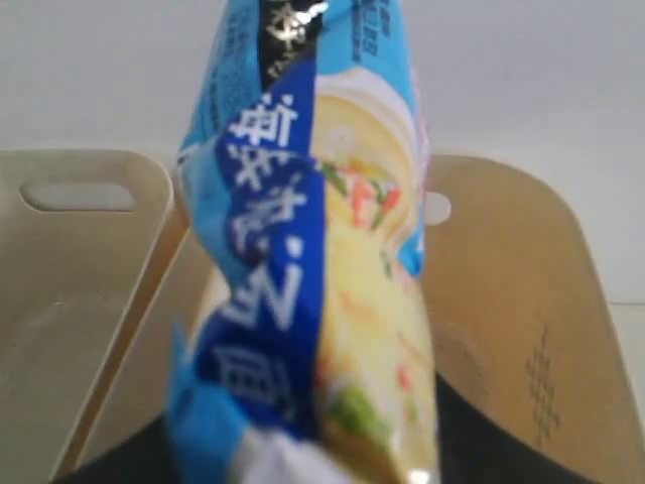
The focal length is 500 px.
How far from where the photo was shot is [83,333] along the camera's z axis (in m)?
0.370

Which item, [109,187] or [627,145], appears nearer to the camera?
[627,145]

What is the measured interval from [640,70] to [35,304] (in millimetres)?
412

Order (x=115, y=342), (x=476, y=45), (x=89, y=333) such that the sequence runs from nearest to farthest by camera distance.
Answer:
(x=115, y=342)
(x=476, y=45)
(x=89, y=333)

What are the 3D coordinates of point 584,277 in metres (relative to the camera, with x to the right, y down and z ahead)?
(0.108, 0.023, 0.206)

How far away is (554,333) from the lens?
222 mm

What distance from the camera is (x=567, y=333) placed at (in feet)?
0.689

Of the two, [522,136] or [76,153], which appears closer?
[522,136]

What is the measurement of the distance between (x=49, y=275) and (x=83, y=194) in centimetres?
8.3

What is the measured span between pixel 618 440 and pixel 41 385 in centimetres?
34.3

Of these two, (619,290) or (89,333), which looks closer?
(619,290)

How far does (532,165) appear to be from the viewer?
0.275 metres

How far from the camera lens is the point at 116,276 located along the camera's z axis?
1.232 feet

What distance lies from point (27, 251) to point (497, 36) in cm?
32.9

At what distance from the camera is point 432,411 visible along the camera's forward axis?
0.072 metres

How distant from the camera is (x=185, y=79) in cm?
26.0

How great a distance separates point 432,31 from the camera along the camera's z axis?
0.225m

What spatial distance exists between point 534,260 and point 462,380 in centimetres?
10.8

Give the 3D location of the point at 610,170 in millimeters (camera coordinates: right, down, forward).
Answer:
(156, -27, 270)

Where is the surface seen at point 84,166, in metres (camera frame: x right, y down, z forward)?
(-0.147, -0.033, 0.310)

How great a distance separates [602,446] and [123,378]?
173 millimetres

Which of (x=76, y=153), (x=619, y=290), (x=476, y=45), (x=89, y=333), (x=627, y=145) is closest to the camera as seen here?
(x=476, y=45)

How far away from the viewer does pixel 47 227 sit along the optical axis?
0.344 meters
